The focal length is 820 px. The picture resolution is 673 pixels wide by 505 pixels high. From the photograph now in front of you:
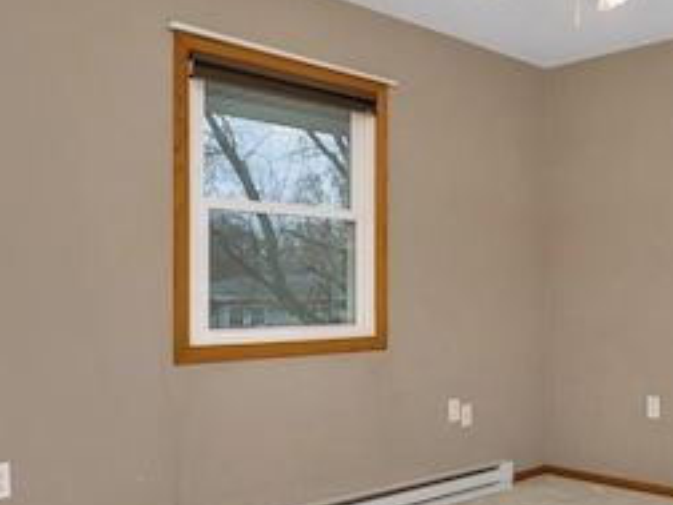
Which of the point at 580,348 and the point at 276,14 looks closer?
the point at 276,14

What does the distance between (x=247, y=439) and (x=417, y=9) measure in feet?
6.90

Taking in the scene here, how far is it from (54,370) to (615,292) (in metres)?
2.69

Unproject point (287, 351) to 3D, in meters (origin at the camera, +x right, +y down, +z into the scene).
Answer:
(-0.19, 0.43, 3.66)

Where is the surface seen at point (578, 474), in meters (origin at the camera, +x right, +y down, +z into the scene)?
(1.35, 1.25, 4.36)

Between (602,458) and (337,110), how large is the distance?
2303 millimetres

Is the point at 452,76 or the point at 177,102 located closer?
the point at 177,102

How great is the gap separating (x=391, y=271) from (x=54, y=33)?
168 cm

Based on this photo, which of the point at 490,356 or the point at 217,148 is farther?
the point at 490,356

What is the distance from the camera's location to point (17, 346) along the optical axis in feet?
9.99

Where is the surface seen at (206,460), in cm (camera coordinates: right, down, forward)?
(-48, 83, 342)

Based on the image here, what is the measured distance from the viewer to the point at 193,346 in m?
3.44

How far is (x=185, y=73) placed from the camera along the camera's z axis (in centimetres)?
344

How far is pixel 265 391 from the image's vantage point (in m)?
3.59

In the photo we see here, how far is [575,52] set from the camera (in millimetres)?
4373

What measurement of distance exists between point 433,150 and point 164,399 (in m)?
1.79

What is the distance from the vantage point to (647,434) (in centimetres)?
403

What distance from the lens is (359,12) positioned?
156 inches

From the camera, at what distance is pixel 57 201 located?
316cm

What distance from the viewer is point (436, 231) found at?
4.19 metres

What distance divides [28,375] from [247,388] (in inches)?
32.4
